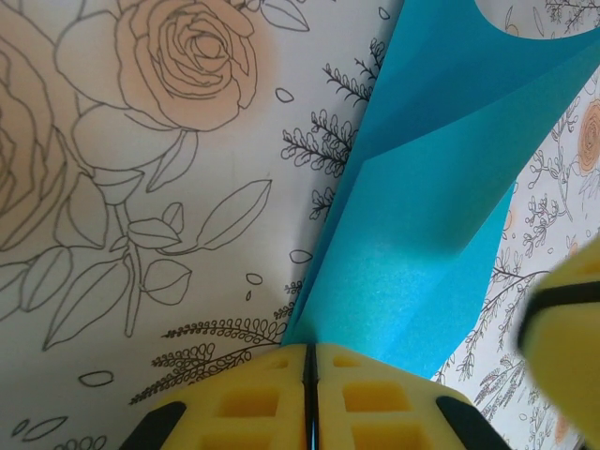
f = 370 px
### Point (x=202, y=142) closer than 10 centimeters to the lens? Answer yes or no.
Yes

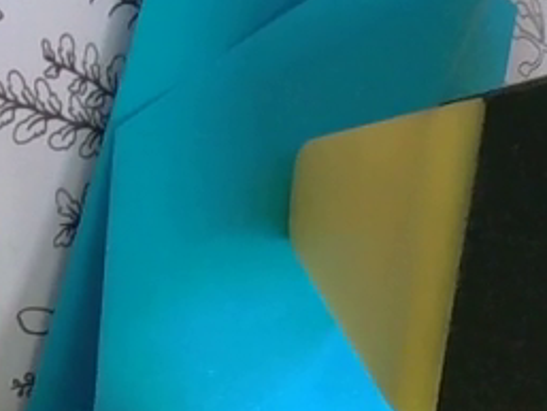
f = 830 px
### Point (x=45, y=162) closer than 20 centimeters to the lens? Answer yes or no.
Yes

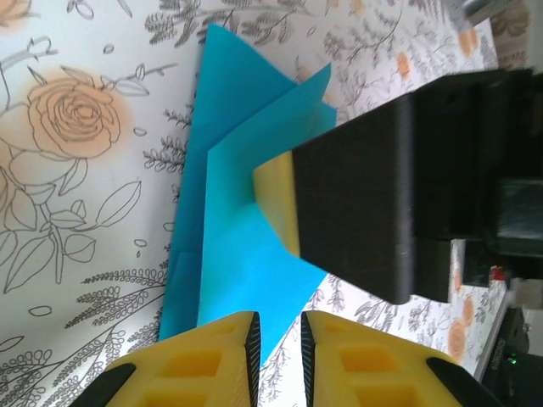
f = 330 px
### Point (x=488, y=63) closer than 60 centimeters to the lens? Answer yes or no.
Yes

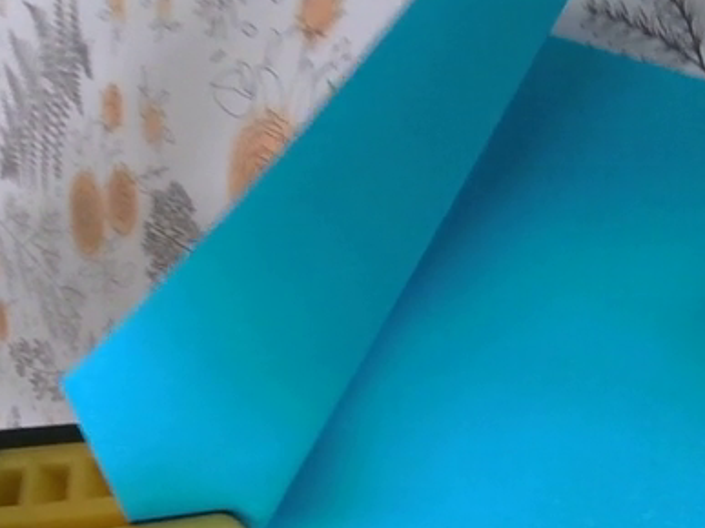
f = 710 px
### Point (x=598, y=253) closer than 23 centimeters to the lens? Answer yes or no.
Yes

